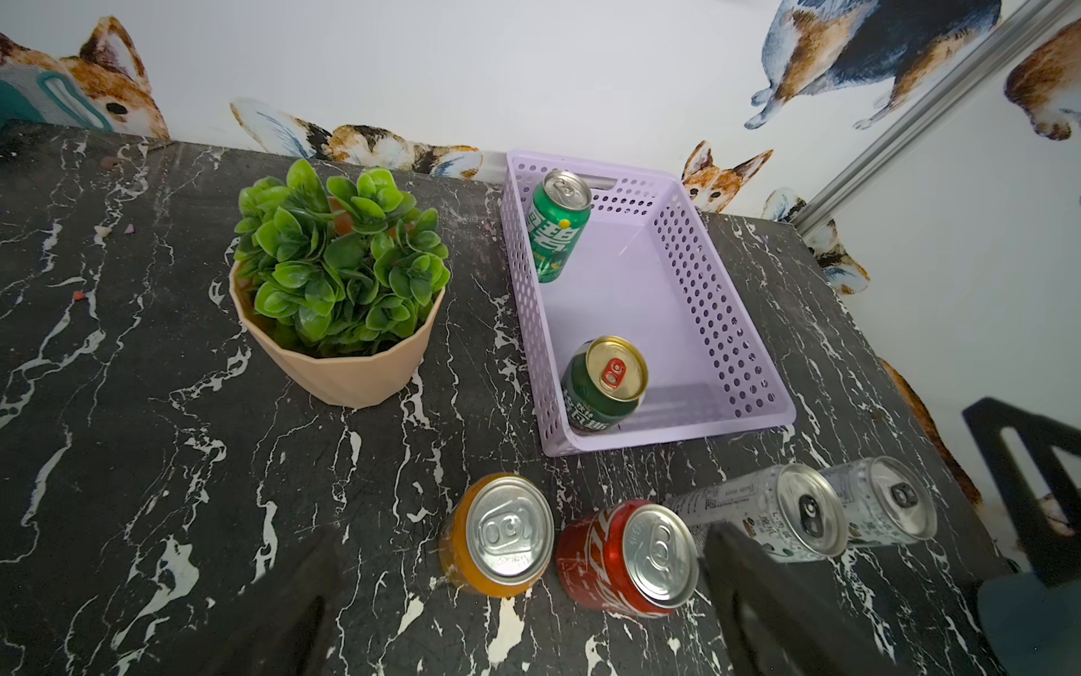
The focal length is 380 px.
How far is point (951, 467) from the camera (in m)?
0.549
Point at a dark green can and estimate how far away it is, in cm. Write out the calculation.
Pixel: (606, 376)
Opposite edges: (562, 392), (647, 373)
Size in pixels = √((647 − 562)² + (392 − 373)²) = 87 px
Actual size ≈ 7.0 cm
Distance from the camera = focal length × actual size / size in pixels = 380 × 7.0 / 87 = 30.6 cm
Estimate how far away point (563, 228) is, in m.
0.392
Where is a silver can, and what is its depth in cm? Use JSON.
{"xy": [880, 489], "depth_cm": 27.6}
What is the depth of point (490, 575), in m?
0.211
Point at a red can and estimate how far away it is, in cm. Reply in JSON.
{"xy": [625, 552], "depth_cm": 23.8}
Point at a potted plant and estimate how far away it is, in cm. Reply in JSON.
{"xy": [339, 278], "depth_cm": 23.8}
